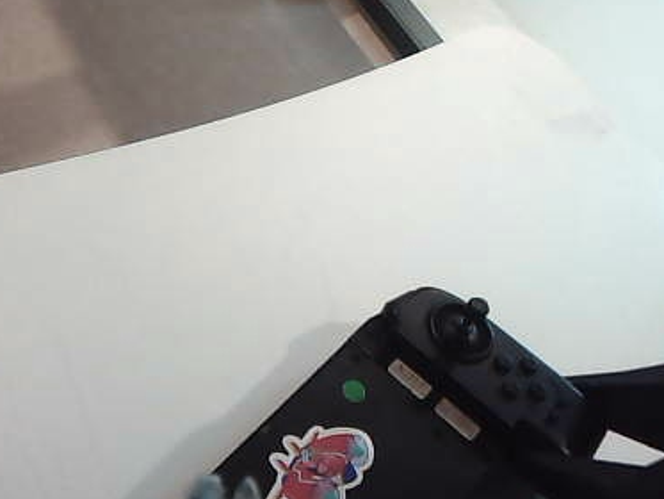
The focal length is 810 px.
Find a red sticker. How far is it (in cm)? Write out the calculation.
Pixel: (323, 464)
Endpoints: (275, 471), (362, 479)
Size in the image = √((362 - 275)² + (479 - 471)²) = 87 px
Real size ≈ 3.5 cm
Depth = focal length · real size / size in the image = 810 · 3.5 / 87 = 32.6 cm
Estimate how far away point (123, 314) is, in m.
0.358
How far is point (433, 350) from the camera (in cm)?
36.2
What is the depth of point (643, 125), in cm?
119.7
